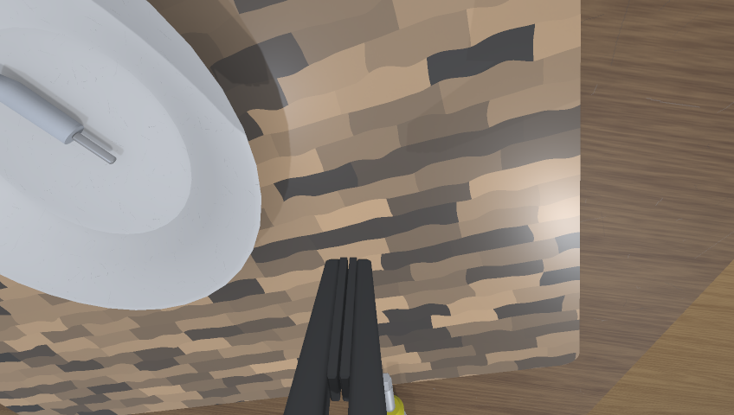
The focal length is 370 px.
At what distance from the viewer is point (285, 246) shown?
20.3cm

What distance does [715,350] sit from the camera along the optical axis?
4.230ft

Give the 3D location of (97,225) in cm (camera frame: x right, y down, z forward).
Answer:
(-14.5, 1.0, 19.7)

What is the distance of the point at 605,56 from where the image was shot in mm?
139

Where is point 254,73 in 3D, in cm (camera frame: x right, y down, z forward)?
(-4.6, -5.5, 14.9)

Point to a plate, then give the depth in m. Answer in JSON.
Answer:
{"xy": [159, 175], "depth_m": 0.176}

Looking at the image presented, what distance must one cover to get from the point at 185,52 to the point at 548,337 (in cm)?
24.9

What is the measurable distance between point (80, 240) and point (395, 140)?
179 millimetres

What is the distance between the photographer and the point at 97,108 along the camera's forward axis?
15.8 centimetres

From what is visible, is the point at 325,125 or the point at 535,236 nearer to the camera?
the point at 325,125

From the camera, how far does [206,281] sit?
191mm

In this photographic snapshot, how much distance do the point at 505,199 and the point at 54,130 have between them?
201 millimetres

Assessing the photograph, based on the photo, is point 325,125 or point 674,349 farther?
point 674,349

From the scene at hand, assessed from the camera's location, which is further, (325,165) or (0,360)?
(0,360)

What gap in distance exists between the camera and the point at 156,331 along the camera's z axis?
25.6 centimetres

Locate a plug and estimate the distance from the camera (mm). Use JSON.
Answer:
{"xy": [47, 116], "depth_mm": 151}

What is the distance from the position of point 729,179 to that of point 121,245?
0.302 metres

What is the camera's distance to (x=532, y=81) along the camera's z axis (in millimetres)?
144

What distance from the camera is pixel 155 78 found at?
0.145 meters
